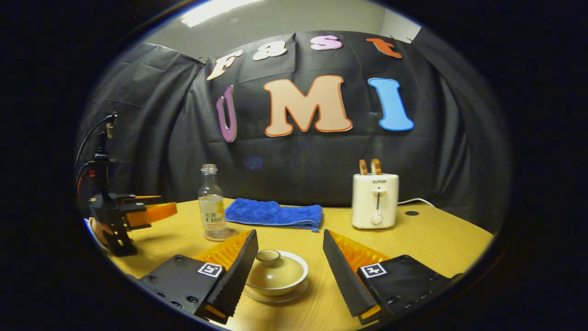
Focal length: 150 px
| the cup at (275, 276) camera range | 123 millimeters |
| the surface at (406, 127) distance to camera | 487 millimeters |
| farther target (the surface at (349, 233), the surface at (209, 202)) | The surface at (349, 233) |
